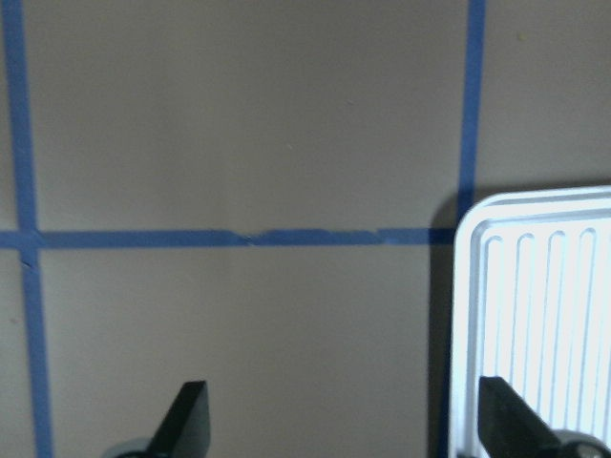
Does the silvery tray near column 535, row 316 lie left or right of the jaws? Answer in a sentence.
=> Compared with the jaws, the silvery tray near column 535, row 316 is off to the right.
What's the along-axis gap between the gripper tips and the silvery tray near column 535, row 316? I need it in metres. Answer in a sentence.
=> The along-axis distance from the fingertips to the silvery tray near column 535, row 316 works out to 0.119 m.
